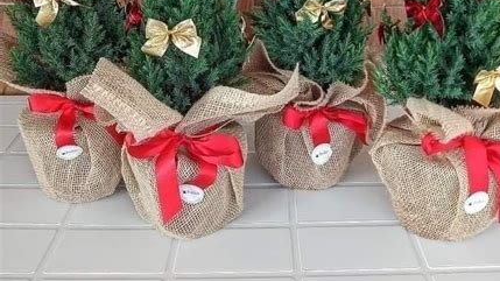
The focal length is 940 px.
the depth at the red ribbon bow at (x=196, y=152)?
41.5 in
the depth at the gold bow at (x=168, y=35)?
40.1 in
the depth at the point at (x=317, y=11)?
43.1 in
the depth at the jute fabric wrapping at (x=194, y=123)?
40.9 in
the depth at the point at (x=463, y=107)?
41.3 in
the depth at the point at (x=34, y=219)?
43.7 in
How far do you reckon the red ribbon bow at (x=196, y=152) is from the gold bow at (x=168, y=35)?
5.4 in
In this picture, how far from the camera is the point at (x=416, y=14)?
41.6 in
